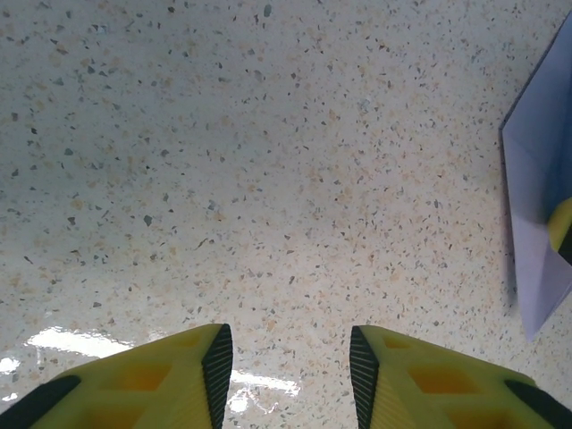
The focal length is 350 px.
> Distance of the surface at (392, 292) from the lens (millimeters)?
198 mm
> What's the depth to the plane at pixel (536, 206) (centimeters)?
23.5 cm
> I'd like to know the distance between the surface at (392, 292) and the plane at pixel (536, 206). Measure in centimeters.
12.7 cm
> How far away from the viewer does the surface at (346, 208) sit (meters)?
0.180 m
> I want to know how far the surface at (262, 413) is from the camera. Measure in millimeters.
176 mm
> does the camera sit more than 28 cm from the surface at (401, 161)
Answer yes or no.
no
